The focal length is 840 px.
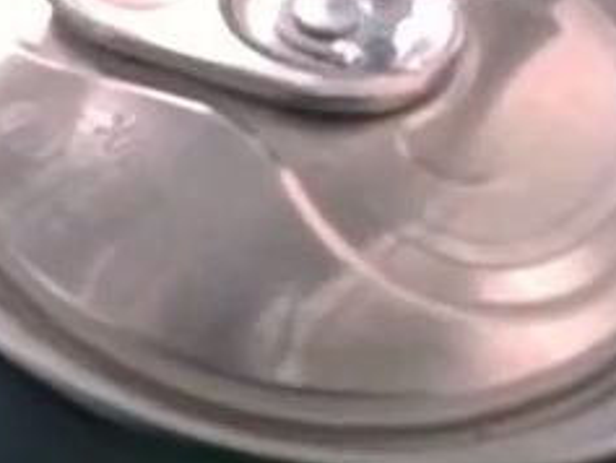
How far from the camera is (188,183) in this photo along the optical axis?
7.9 centimetres

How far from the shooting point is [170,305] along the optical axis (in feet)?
0.235

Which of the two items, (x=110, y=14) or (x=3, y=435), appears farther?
(x=110, y=14)

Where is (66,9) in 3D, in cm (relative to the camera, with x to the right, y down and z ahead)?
(-2.5, -2.3, 8.5)

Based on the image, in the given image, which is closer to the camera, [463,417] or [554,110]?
[463,417]

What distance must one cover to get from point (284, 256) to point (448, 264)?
0.049ft

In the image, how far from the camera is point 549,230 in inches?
3.33

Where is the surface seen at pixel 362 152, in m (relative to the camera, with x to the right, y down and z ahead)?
(0.005, -0.008, 0.084)

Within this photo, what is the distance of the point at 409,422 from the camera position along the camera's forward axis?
69 millimetres

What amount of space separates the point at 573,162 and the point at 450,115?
0.012 meters

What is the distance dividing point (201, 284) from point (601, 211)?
3.9cm

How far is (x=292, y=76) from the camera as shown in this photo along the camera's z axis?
8.5 cm

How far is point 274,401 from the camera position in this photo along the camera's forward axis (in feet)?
0.225

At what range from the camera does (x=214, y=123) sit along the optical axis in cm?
8.3

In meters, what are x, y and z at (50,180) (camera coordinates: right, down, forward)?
(-0.024, -0.005, 0.076)

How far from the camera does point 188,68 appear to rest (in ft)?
0.276

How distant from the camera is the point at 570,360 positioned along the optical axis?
0.077 meters
